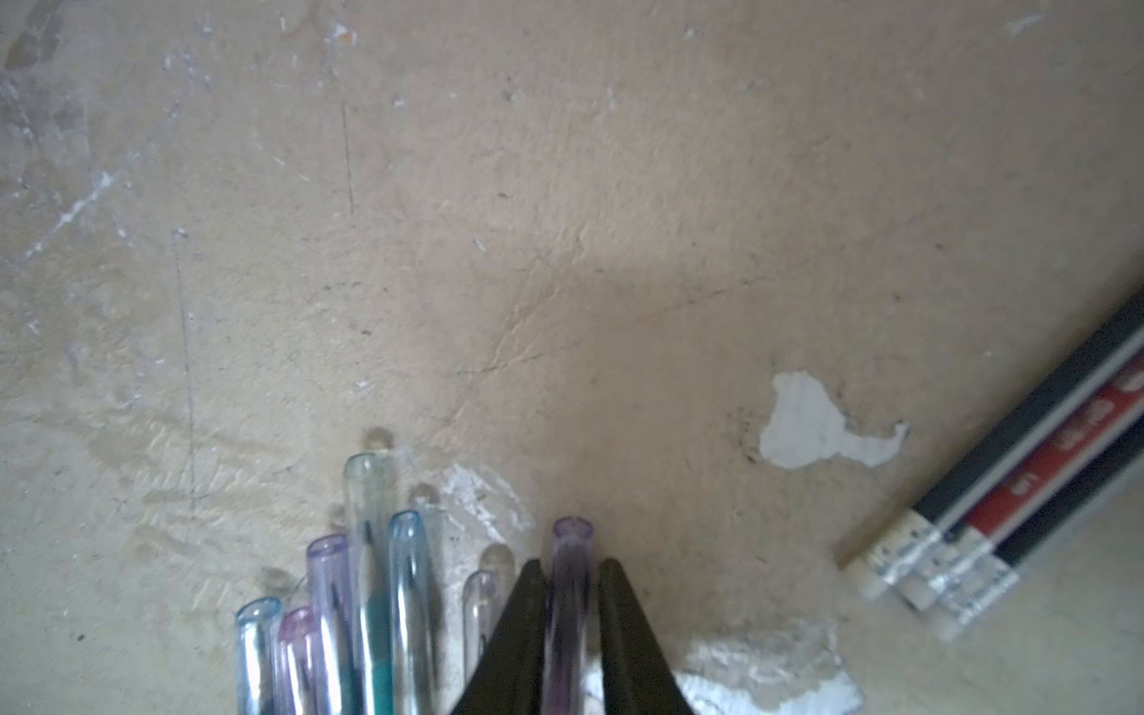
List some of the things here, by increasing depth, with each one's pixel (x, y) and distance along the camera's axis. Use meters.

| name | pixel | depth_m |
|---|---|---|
| clear glass tube | [569, 586] | 0.096 |
| clear glass tube | [410, 578] | 0.099 |
| clear glass tube | [336, 690] | 0.100 |
| clear glass tube | [484, 594] | 0.100 |
| clear glass tube | [298, 642] | 0.102 |
| clear glass tube | [369, 479] | 0.103 |
| clear glass tube | [258, 622] | 0.104 |

